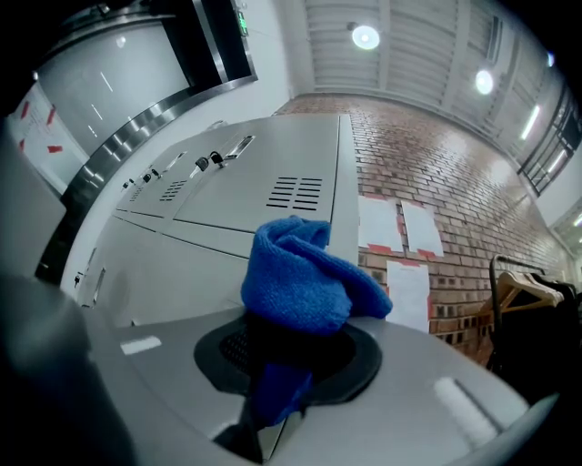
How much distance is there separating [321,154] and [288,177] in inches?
3.18

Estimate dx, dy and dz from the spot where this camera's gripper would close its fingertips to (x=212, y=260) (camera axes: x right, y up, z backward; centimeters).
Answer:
(-8.5, 2.1, -3.9)

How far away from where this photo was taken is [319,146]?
0.235 m

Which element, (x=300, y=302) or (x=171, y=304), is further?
(x=171, y=304)

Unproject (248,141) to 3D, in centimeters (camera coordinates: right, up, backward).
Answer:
(-10.7, 22.9, -29.9)

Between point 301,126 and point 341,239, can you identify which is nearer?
point 341,239

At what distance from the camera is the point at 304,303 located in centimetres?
6.4

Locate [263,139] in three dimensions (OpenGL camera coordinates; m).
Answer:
(-0.067, 0.223, -0.288)

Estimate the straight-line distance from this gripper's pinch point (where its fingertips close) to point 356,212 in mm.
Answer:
121

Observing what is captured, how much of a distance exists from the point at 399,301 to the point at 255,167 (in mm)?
650

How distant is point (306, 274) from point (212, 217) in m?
0.171

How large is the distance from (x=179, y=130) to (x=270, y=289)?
111.8cm

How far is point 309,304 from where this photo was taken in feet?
0.209

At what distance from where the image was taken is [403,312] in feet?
1.305

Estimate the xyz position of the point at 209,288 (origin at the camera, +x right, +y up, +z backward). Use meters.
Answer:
(-0.088, -0.059, -0.129)

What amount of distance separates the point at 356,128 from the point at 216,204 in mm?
1678

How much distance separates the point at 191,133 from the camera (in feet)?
2.269

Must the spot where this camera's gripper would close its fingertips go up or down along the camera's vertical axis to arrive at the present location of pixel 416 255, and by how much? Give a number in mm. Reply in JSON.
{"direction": "down", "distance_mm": 48}

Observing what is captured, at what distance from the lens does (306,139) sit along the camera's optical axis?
25.7 cm

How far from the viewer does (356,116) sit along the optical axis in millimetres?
1435

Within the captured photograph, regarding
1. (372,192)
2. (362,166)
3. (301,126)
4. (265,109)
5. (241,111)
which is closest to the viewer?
(301,126)

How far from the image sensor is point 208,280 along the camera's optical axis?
0.134 m

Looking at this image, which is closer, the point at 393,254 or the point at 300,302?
the point at 300,302

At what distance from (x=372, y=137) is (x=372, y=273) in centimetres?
129.9

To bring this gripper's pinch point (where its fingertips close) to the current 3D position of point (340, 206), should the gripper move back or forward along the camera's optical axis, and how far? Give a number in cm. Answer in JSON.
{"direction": "forward", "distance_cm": 5.1}

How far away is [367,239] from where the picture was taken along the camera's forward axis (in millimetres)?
573

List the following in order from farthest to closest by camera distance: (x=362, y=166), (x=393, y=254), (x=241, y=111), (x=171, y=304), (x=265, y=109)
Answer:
1. (x=265, y=109)
2. (x=241, y=111)
3. (x=362, y=166)
4. (x=393, y=254)
5. (x=171, y=304)
